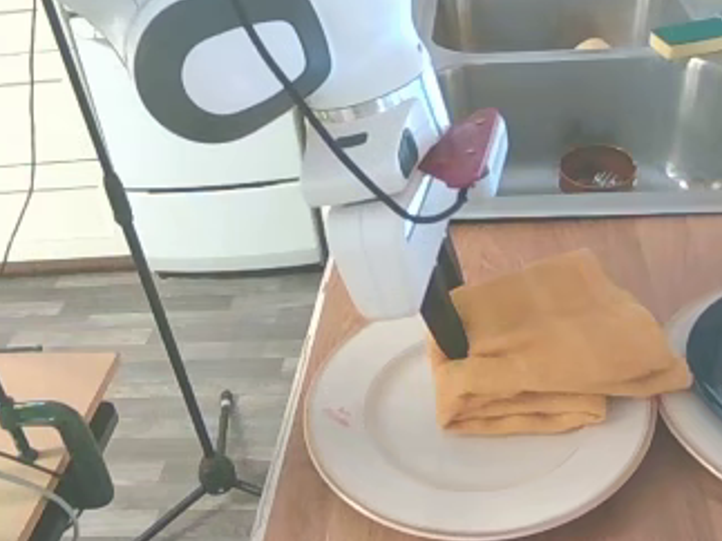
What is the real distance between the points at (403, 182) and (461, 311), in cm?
17.7
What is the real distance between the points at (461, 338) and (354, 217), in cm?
17.2
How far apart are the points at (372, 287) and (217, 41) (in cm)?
17.0
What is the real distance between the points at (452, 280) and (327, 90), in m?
0.188
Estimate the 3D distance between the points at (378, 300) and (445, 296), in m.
0.100
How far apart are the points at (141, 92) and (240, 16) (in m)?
0.072
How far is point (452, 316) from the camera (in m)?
0.635
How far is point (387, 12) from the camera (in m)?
0.519
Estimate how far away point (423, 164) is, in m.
0.574
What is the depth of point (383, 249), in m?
0.519
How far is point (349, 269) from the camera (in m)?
0.531
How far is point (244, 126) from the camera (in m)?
0.504
